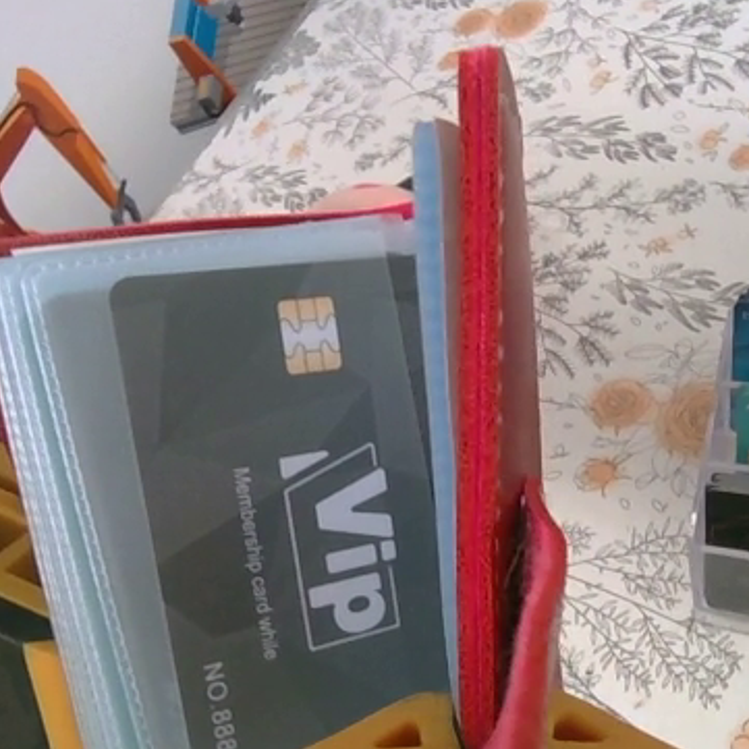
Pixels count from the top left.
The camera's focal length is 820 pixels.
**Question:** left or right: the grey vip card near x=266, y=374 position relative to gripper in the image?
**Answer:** Left.

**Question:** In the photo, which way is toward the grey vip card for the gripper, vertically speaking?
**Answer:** Up.

